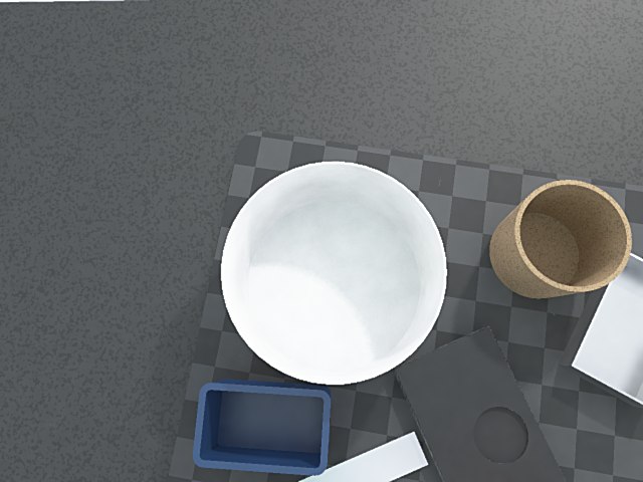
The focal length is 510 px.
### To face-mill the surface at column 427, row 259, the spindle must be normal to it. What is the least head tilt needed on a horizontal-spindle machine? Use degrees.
4

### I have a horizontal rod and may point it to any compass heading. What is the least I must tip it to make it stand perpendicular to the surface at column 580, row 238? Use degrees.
4

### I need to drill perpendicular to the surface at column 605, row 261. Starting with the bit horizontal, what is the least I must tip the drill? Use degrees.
2

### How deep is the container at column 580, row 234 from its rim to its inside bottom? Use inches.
2.9

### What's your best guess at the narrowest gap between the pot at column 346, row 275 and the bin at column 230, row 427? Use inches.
0.3

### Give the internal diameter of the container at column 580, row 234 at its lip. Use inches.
3.2

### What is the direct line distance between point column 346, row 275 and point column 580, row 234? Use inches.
8.3

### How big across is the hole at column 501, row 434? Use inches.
1.7

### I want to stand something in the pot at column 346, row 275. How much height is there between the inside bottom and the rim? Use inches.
3.3

